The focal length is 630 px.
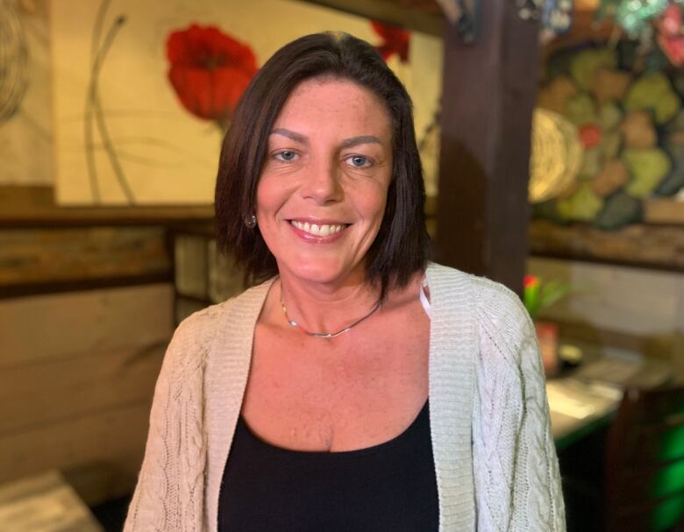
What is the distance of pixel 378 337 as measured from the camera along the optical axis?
110 cm

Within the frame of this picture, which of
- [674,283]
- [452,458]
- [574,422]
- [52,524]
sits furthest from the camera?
[674,283]

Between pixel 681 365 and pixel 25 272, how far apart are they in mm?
3474

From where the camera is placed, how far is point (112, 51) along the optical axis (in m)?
2.57

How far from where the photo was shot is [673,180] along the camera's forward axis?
3654 millimetres

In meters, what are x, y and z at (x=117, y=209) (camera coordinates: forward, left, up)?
(2.76, 0.99, 0.25)

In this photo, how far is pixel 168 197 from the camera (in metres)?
2.89

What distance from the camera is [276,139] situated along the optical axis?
0.94 metres

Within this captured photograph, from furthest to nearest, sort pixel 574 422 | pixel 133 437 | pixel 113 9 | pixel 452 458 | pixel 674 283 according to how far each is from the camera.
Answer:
pixel 674 283, pixel 133 437, pixel 113 9, pixel 574 422, pixel 452 458

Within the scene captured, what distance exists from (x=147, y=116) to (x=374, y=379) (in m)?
2.09

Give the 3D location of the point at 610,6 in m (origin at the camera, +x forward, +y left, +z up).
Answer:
(2.42, -1.04, 1.00)

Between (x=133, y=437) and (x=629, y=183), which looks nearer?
(x=133, y=437)

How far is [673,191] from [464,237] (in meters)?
2.47

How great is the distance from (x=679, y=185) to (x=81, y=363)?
132 inches

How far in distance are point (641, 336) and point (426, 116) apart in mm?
1876

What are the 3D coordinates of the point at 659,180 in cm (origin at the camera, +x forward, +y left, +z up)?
(371, -188, 50)

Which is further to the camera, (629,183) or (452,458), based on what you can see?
(629,183)

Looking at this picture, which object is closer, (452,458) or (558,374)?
(452,458)

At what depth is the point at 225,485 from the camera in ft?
3.26

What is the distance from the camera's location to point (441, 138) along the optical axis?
184cm

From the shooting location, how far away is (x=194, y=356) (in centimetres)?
104

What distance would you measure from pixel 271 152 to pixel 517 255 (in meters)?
1.08

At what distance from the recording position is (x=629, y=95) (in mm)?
3826
